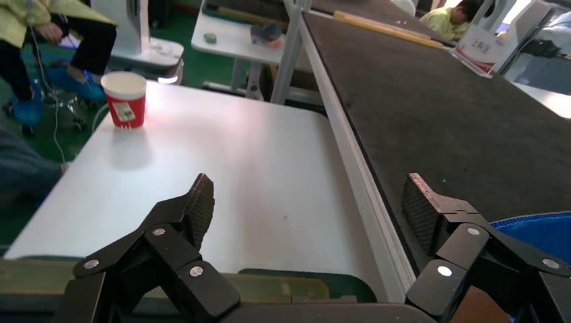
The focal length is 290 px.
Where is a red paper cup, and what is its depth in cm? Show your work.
Position in the image: (124, 84)
Edges: (123, 71), (123, 128)
Size in the image = 128 − 71 = 57 px
Physical size ≈ 12.1 cm
Depth = focal length × physical size ÷ size in the image = 290 × 12.1 ÷ 57 = 61.6 cm
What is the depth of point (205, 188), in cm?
13.6
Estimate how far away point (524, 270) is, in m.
0.09
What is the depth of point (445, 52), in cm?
98.6
